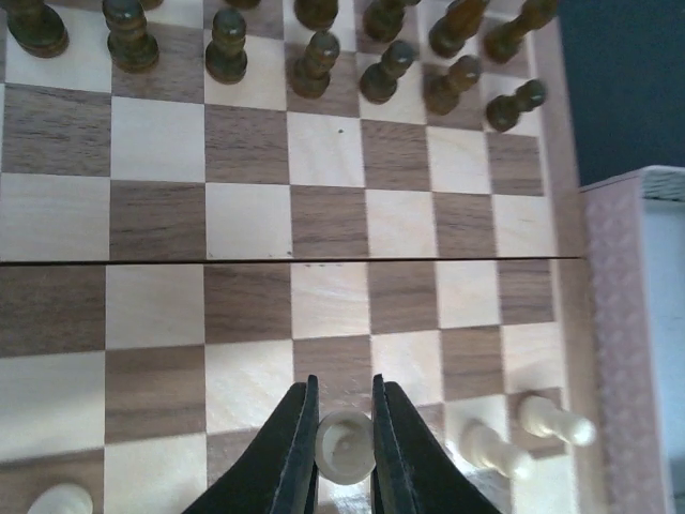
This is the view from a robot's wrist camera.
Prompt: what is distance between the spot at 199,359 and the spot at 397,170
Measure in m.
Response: Roughly 0.106 meters in a straight line.

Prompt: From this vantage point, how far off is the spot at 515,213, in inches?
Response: 7.5 inches or so.

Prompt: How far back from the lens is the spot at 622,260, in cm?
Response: Roughly 18.8 centimeters from the viewpoint.

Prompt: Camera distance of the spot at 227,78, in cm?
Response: About 15.3 centimeters.

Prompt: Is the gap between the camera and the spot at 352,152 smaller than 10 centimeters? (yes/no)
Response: No.

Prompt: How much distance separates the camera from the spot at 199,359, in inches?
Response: Its depth is about 5.6 inches.

